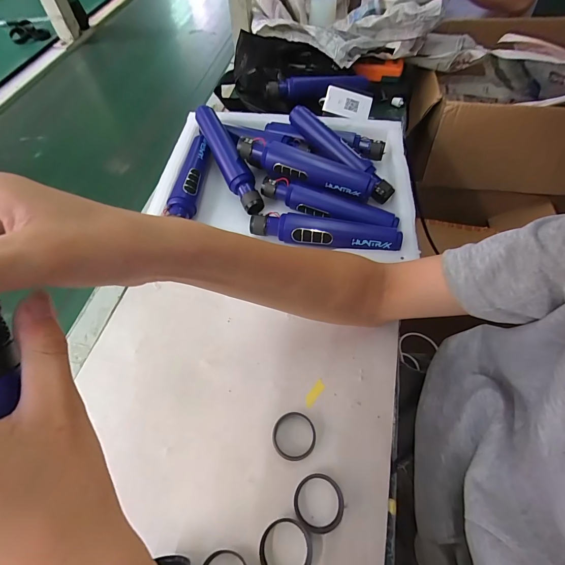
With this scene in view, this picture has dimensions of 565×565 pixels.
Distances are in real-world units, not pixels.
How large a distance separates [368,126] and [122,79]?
0.71 meters

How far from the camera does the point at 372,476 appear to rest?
29.9 cm

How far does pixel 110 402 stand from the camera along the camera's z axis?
334 mm

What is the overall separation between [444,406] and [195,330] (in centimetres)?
34.0

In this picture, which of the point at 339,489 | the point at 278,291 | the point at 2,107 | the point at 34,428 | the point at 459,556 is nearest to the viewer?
the point at 34,428

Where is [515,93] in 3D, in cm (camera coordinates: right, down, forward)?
(61.3, -49.7, 81.9)

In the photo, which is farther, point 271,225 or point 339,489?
point 271,225

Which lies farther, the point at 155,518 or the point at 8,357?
the point at 155,518

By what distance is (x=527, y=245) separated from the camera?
0.25 meters

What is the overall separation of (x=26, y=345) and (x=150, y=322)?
0.763 ft

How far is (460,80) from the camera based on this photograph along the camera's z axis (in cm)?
90.2

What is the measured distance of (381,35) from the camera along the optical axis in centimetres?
63.9

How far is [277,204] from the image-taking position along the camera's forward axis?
449 mm

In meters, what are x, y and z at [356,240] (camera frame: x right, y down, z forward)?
(0.092, -0.052, 0.384)

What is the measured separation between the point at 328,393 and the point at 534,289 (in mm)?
210

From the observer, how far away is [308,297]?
0.917 feet

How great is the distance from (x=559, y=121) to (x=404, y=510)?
0.74 meters

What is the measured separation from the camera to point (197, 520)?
282mm

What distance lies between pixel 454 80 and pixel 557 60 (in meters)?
0.36

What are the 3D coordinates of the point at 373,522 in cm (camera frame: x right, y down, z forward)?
(8.2, 21.8, 28.3)

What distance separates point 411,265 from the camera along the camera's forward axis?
0.32m

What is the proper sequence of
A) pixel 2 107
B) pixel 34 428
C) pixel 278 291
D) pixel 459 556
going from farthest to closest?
1. pixel 2 107
2. pixel 459 556
3. pixel 278 291
4. pixel 34 428

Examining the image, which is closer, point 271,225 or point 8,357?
point 8,357
